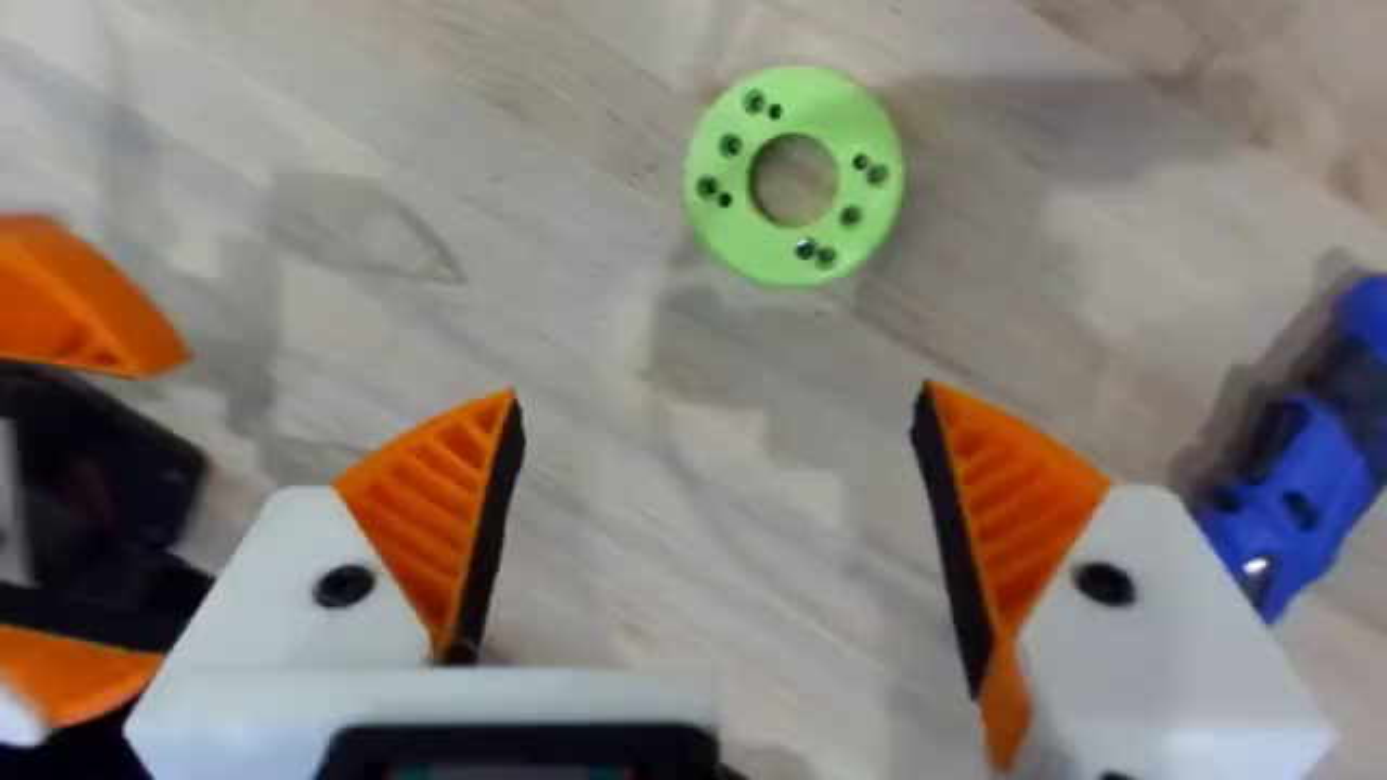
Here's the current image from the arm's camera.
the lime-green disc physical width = 8.9 centimeters
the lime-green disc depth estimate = 31.5 centimeters
